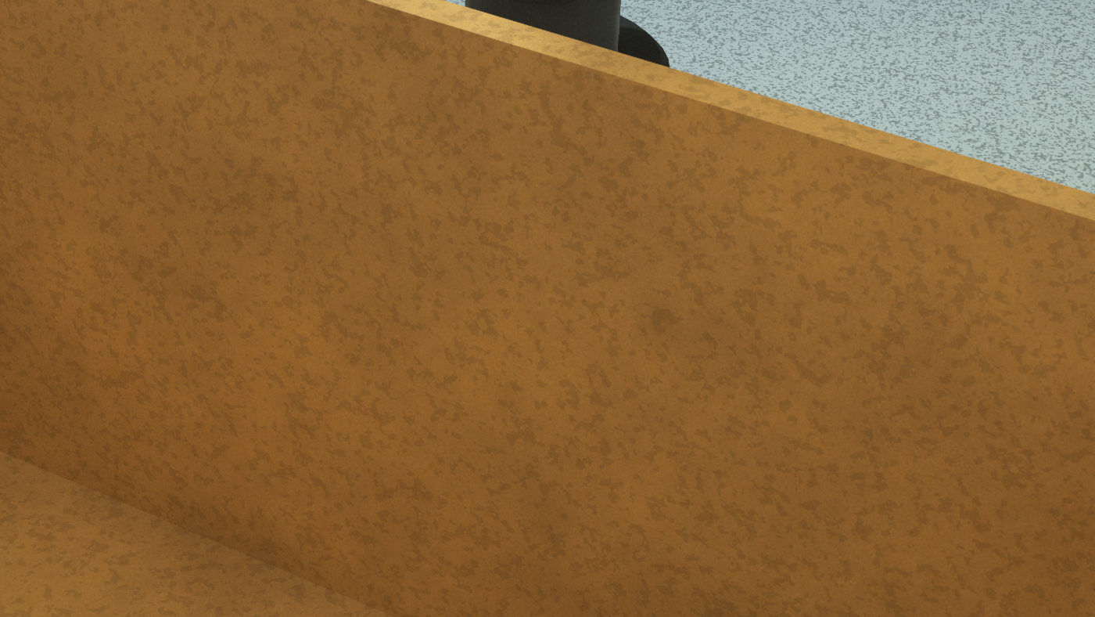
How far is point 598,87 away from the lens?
0.58 metres

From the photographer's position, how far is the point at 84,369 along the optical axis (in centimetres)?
74.2

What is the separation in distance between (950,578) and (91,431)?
0.30 m

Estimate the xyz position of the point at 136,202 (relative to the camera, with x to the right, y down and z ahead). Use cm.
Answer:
(-12.5, -3.2, 69.0)

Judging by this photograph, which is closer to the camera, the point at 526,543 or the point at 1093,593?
the point at 1093,593

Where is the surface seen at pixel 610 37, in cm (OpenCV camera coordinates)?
(2.6, -11.3, 95.0)

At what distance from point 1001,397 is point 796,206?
70 mm

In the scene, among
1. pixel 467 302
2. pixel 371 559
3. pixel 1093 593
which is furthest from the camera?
pixel 371 559

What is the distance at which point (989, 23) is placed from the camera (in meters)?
1.09

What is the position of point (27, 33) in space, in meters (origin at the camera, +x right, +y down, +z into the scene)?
(-0.155, -0.082, 0.677)

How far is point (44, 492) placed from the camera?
770mm

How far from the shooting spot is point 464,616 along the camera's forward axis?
27.94 inches

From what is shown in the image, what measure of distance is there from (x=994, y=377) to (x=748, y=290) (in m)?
0.07

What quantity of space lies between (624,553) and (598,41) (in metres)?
0.34

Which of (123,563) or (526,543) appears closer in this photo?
(526,543)

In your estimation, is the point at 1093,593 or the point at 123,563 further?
the point at 123,563

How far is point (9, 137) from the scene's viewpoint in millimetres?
704

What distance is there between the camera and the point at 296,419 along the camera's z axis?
70.3cm

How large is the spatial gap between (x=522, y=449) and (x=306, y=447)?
0.08 metres

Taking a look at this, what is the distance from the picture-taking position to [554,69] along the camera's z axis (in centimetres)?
58.7

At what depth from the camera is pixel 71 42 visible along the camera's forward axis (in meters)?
0.67

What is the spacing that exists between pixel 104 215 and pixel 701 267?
0.21 metres

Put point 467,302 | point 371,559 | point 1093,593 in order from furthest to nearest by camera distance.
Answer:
1. point 371,559
2. point 467,302
3. point 1093,593
